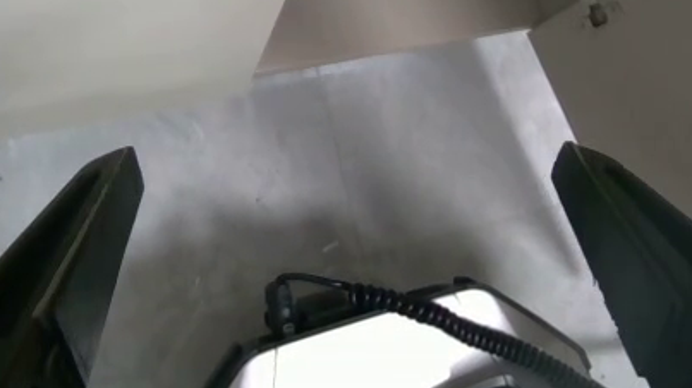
> Tell me if the surface at 656,83 is nearer to the camera than 1100 mm. (yes/no)
yes
> Tell me if the surface at 586,297 is nearer to the camera than 400 mm. (yes/no)
no
> Tell me if the surface at 500,218 is nearer to the camera than 500 mm. (yes/no)
no
